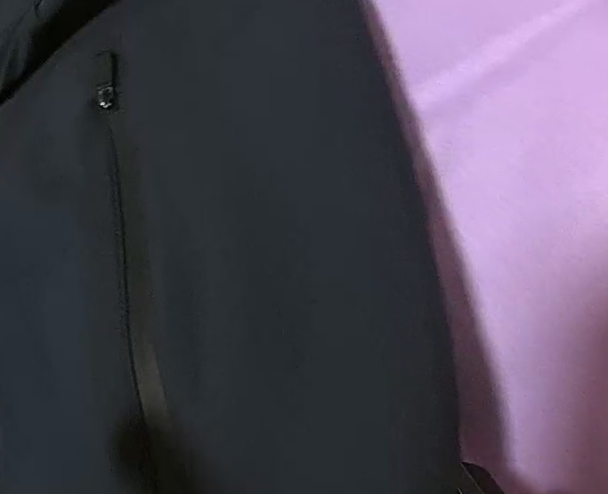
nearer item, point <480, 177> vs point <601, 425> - point <601, 425>
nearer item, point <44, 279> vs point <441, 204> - point <441, 204>
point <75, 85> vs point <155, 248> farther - point <75, 85>
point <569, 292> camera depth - 0.100 meters
